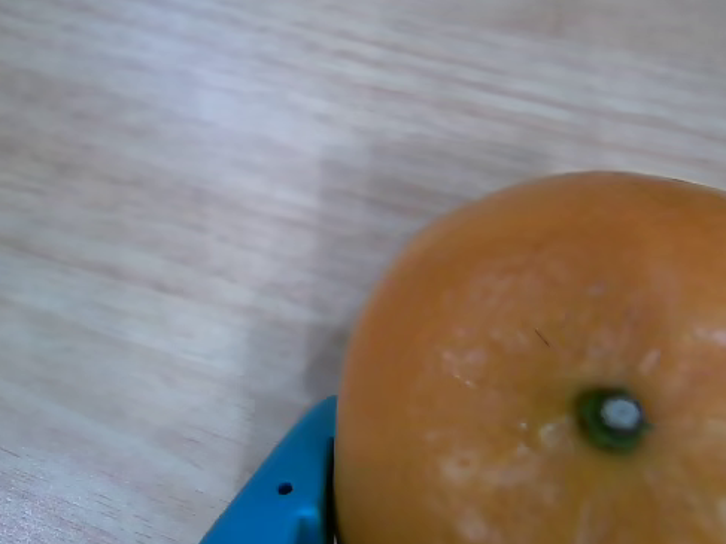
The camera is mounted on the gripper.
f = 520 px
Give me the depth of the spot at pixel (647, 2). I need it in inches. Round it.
6
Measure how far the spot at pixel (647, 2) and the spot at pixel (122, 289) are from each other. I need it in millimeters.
176
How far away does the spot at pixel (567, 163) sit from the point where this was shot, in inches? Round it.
6
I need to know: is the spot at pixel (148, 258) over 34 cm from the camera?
no
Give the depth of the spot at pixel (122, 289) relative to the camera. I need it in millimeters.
141
